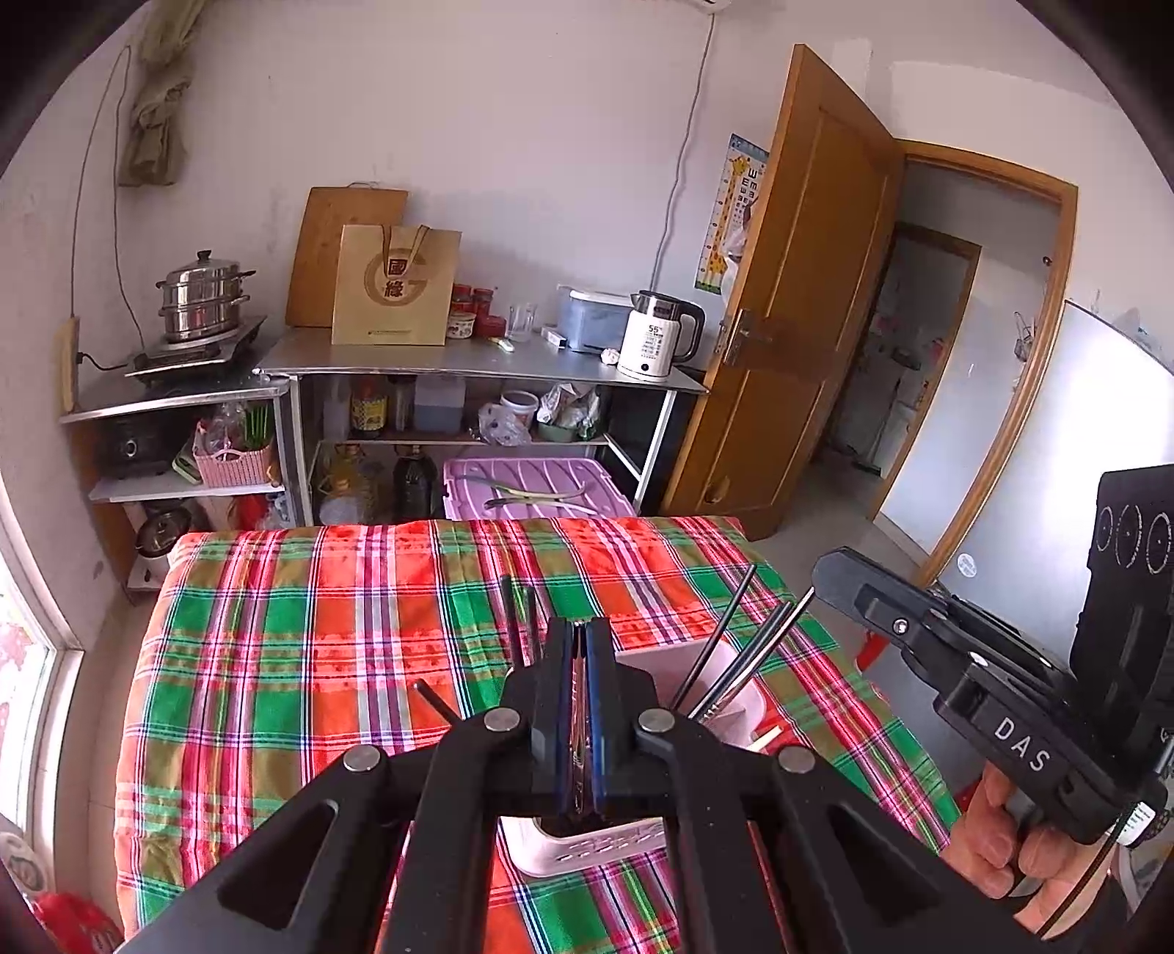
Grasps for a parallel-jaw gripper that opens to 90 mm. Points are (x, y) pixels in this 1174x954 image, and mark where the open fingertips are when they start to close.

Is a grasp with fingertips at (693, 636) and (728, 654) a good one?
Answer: Yes

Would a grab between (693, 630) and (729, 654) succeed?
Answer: Yes

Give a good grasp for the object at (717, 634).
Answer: [[705, 608], [743, 629]]

